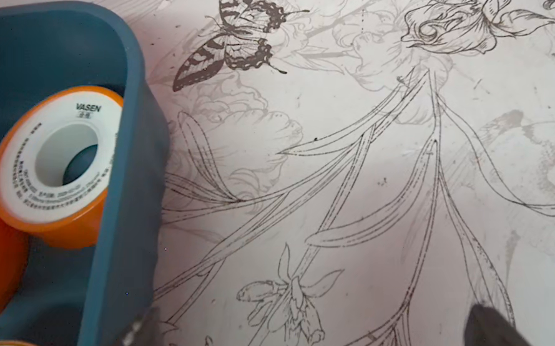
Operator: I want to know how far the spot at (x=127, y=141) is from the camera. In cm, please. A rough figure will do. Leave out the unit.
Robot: 16
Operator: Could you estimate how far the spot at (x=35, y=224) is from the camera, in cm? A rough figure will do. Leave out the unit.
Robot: 20
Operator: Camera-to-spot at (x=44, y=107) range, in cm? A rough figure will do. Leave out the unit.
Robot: 22
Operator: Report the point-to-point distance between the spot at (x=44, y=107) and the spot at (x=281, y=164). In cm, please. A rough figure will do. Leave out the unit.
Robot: 12
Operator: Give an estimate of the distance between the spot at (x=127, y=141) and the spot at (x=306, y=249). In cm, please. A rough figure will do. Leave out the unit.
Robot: 9
